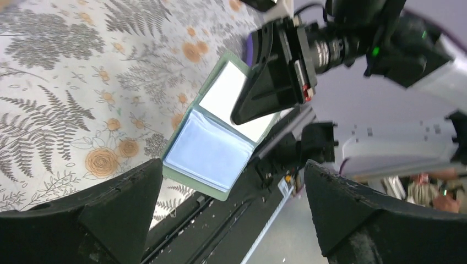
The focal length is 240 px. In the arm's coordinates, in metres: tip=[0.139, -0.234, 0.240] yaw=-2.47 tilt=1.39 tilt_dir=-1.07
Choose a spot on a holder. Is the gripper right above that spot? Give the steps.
Holder: pixel (209, 154)
Going straight down, the gripper lands at: (109, 205)
Offset right in the image ~ 0.061 m
Offset up in the image ~ 0.051 m
Image right, in the arm's axes = (cos(yaw), sin(yaw)) = (cos(-2.47), sin(-2.47)) = (-0.783, -0.622)
Image up, in the arm's axes = (-sin(yaw), cos(yaw)) = (0.622, -0.783)
Move = offset right * image right + offset up * image up = 0.061 * (-0.783, -0.622) + 0.051 * (0.622, -0.783) = (-0.016, -0.078) m
Target = tip + move = (0.139, -0.234) + (-0.016, -0.078) = (0.123, -0.312) m
Length of the move = sqrt((-0.016)**2 + (-0.078)**2) = 0.080 m
Lined up (within 0.02 m)? 0.080 >= 0.02, so no
